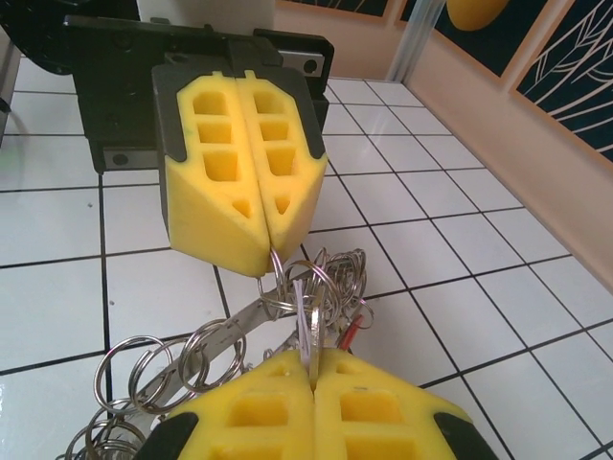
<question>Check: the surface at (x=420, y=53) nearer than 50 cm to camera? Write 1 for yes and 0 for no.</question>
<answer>0</answer>
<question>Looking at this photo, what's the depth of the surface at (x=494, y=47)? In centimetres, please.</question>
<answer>67.3 cm</answer>
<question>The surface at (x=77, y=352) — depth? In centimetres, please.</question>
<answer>29.3 cm</answer>
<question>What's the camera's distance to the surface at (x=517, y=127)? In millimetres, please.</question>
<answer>648 mm</answer>
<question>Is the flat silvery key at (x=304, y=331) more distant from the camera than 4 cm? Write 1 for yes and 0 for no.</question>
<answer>1</answer>
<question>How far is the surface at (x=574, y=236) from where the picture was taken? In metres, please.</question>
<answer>0.574 m</answer>
